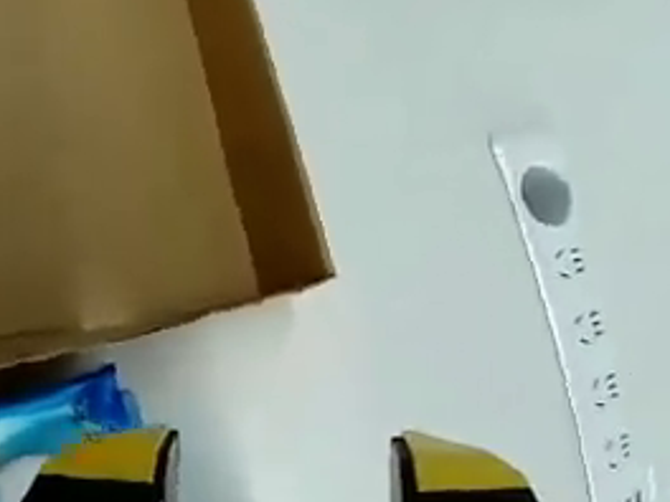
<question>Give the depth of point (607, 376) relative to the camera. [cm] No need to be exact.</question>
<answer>31</answer>
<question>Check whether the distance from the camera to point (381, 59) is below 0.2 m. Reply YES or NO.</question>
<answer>NO</answer>
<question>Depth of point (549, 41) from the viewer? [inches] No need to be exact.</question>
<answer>15</answer>
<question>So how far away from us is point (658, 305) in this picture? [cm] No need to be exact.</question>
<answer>34</answer>
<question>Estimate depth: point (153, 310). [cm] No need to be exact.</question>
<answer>20</answer>
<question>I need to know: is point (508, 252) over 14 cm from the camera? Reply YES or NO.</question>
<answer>YES</answer>
